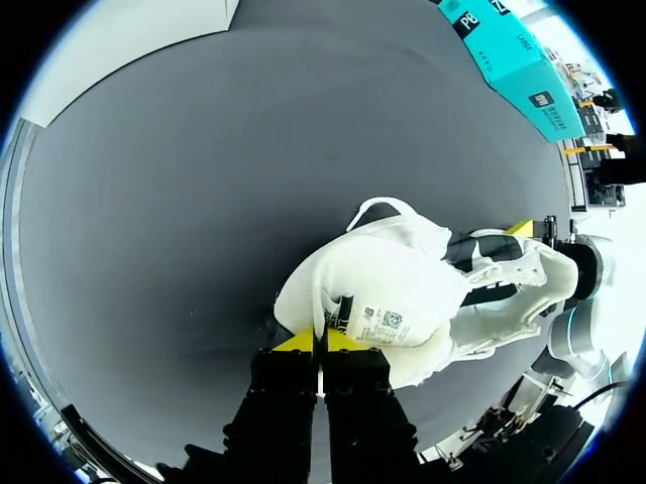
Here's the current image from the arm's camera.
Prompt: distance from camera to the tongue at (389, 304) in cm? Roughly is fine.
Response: 10

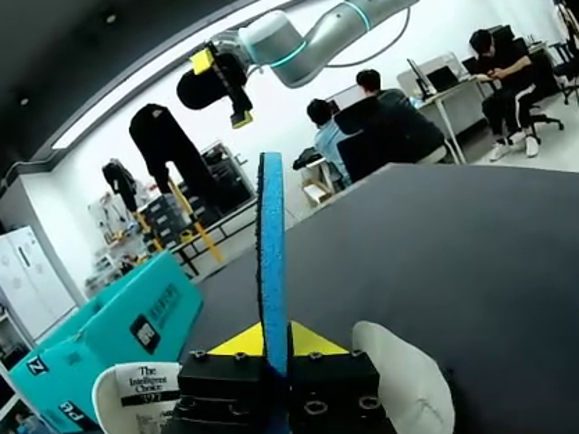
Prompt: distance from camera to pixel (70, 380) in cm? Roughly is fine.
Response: 28

